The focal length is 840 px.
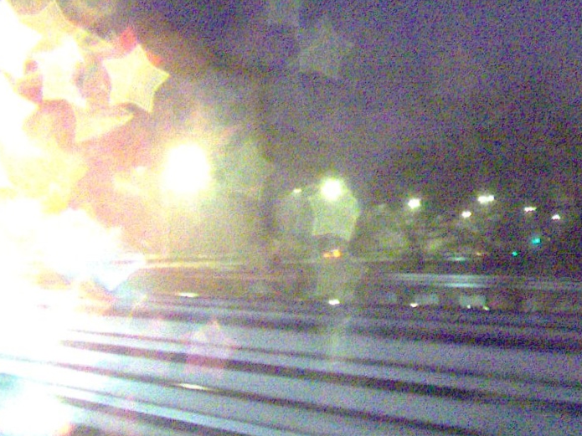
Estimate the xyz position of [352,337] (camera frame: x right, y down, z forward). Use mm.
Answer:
(989, 1837, 13134)

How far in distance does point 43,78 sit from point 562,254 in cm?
2038

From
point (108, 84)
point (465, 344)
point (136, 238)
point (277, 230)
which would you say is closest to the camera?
point (465, 344)

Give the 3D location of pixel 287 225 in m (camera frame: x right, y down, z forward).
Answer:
(-0.07, 0.25, 25.93)

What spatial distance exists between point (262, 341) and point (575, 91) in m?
15.0

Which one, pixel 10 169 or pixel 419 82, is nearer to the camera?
pixel 419 82

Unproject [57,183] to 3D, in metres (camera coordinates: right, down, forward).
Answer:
(-11.26, -1.60, 42.31)

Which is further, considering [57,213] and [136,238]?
[136,238]

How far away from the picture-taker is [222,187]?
84.9 feet

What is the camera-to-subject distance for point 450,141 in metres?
30.7

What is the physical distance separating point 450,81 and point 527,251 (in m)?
6.96

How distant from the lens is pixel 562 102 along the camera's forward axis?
28.5m

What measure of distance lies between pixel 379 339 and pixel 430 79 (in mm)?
21192

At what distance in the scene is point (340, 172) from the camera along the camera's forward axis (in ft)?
140

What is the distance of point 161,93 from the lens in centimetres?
2368

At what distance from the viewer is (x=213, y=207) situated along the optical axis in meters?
26.0

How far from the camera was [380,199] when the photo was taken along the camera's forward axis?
60.4 meters

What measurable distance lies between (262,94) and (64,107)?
7371mm

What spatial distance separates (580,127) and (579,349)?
21345 mm

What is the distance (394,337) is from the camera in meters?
12.8

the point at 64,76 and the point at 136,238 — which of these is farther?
the point at 136,238

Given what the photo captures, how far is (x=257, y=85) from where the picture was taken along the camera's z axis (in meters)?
26.5

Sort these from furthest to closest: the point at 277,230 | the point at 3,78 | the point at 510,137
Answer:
the point at 510,137
the point at 277,230
the point at 3,78
